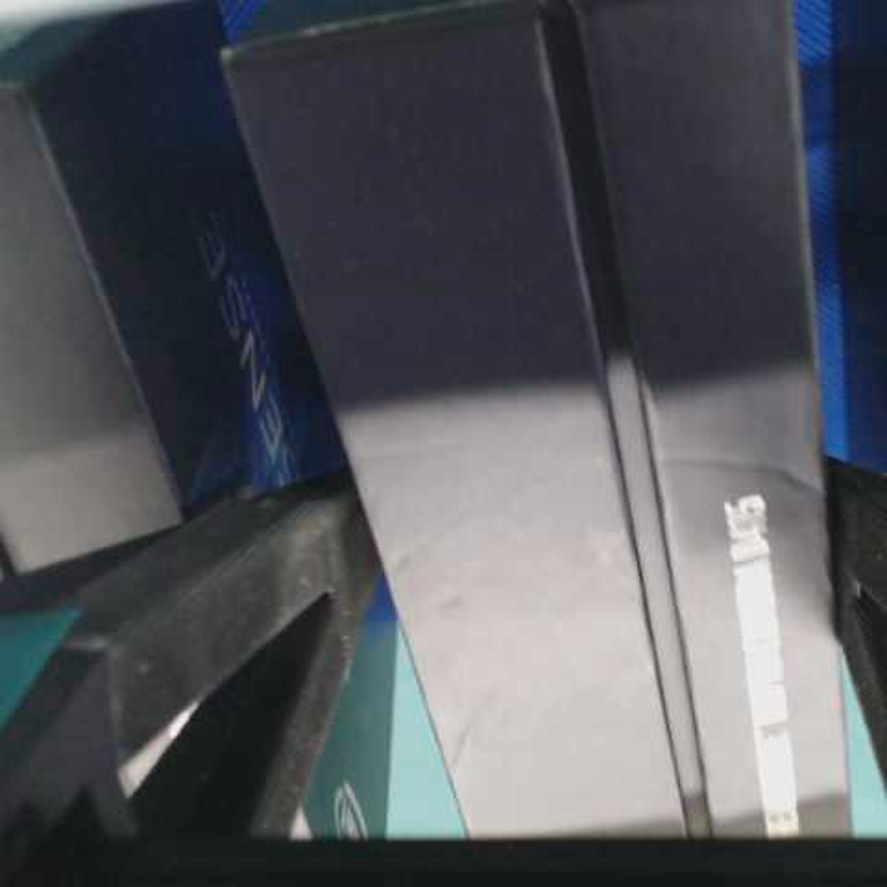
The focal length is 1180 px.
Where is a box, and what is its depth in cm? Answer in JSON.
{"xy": [416, 189], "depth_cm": 11.7}
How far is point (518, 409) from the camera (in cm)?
13.0
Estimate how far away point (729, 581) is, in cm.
14.5
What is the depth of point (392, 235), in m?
0.119
